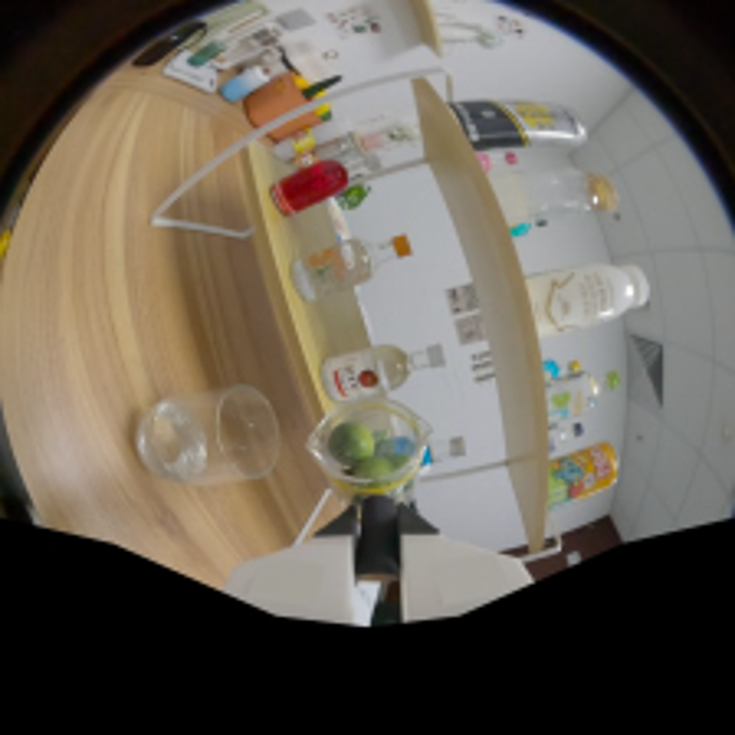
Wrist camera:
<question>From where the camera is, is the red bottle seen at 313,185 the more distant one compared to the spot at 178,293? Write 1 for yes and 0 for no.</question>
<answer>0</answer>
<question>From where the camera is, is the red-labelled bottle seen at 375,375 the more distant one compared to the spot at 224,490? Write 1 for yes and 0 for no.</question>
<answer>0</answer>
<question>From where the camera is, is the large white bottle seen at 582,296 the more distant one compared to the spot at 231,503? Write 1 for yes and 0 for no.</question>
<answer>0</answer>
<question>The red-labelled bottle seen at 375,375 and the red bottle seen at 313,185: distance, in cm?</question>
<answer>Roughly 17.0 cm.</answer>
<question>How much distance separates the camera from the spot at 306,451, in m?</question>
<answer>It's roughly 0.466 m from the lens.</answer>
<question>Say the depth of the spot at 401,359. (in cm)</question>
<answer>It's 22.2 cm away.</answer>
